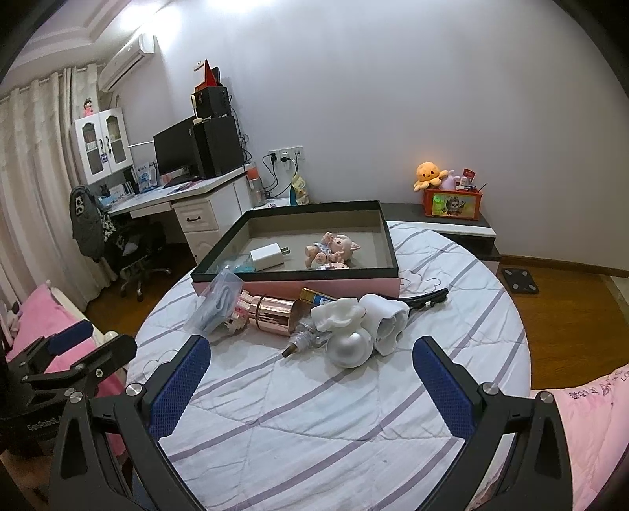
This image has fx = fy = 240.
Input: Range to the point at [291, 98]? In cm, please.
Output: Estimated at 121.0 cm.
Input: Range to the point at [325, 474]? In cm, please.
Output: Roughly 14.0 cm from the viewpoint.
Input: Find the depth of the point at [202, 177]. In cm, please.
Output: Its depth is about 131.6 cm.
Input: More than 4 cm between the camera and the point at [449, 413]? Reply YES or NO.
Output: YES
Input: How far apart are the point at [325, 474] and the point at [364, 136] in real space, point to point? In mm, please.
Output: roughly 1476 mm
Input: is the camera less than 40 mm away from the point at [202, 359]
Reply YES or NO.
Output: NO
